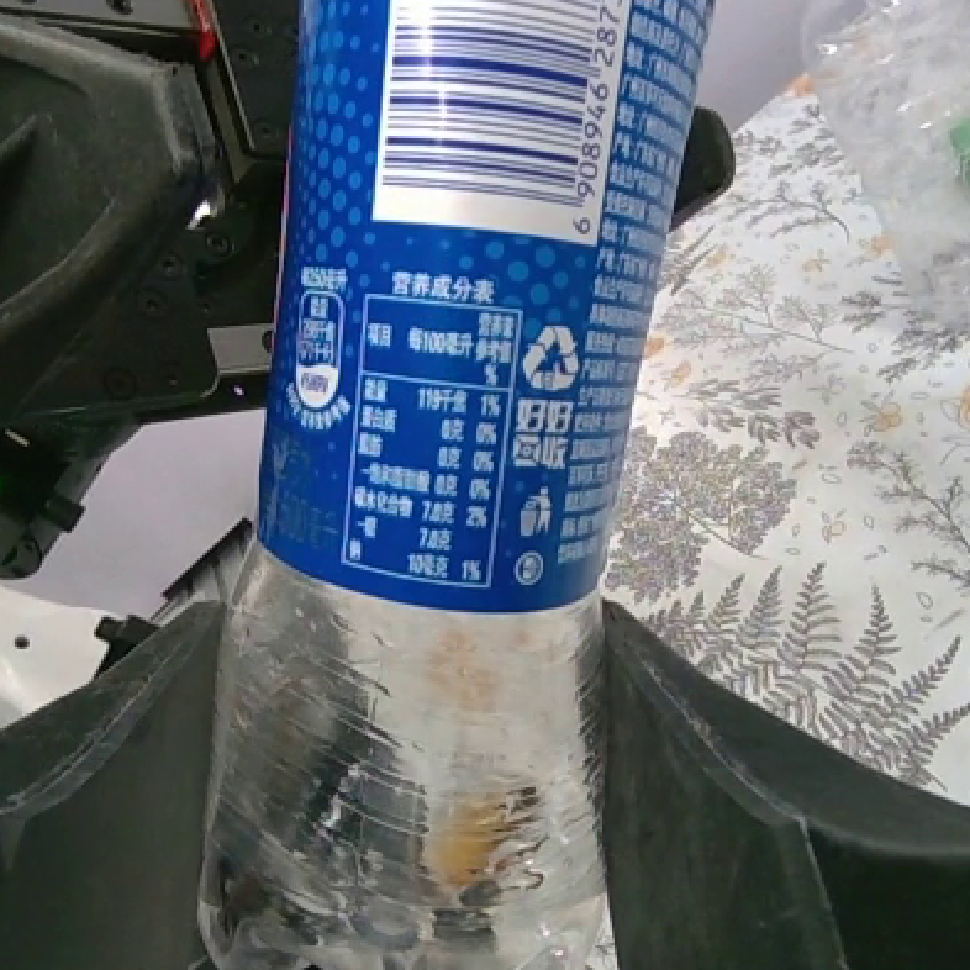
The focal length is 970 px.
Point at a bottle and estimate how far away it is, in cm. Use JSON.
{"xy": [502, 48], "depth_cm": 9.4}
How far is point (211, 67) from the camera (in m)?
0.211
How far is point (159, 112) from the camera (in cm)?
10.3
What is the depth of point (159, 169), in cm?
10.4
